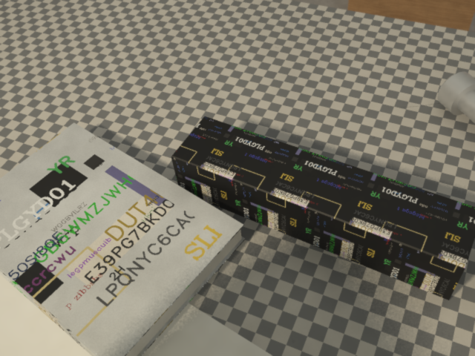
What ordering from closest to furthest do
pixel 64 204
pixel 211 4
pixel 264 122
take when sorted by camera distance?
1. pixel 64 204
2. pixel 264 122
3. pixel 211 4

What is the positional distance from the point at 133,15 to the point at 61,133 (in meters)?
0.20

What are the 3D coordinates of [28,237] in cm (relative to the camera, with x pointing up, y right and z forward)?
(-4.1, -14.3, 35.6)

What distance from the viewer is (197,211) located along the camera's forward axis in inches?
14.17

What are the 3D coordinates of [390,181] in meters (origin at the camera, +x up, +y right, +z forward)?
(-0.002, 0.099, 0.337)

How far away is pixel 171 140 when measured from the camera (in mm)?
433

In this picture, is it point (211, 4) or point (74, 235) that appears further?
point (211, 4)

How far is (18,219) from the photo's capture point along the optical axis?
0.37m

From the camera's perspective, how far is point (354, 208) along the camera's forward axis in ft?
1.07

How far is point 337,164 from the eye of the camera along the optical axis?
1.148 ft

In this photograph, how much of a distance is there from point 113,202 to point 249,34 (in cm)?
24.4

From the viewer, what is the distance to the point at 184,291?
32.7cm

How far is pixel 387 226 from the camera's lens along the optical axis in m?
0.32

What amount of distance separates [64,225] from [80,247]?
0.02m

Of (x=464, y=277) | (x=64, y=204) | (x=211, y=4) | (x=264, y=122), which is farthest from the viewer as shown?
(x=211, y=4)

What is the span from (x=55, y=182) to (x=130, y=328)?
0.14 metres

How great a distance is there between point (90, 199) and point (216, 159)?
0.10 metres

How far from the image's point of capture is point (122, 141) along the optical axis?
437mm

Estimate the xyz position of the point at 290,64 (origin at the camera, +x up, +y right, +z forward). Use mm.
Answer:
(106, 50, 487)

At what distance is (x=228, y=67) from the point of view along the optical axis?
49.1cm

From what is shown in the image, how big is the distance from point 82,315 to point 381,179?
206 mm
